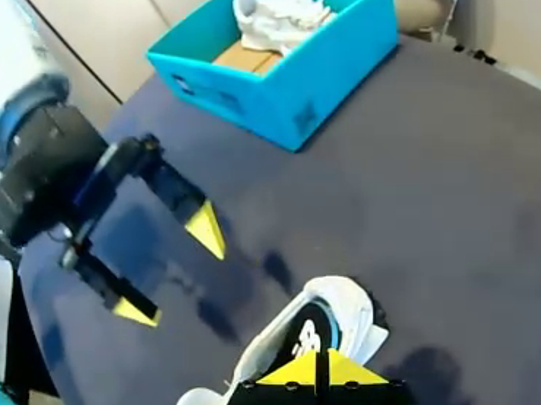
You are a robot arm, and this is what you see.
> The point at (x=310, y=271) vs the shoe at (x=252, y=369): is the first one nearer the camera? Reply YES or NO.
NO
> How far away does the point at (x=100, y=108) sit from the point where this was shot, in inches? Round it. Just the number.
66
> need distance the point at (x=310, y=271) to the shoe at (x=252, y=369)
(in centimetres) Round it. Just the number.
14
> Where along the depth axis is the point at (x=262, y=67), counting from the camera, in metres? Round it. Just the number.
0.58
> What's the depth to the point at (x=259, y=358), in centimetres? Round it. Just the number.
25
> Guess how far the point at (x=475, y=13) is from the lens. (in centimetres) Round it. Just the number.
105
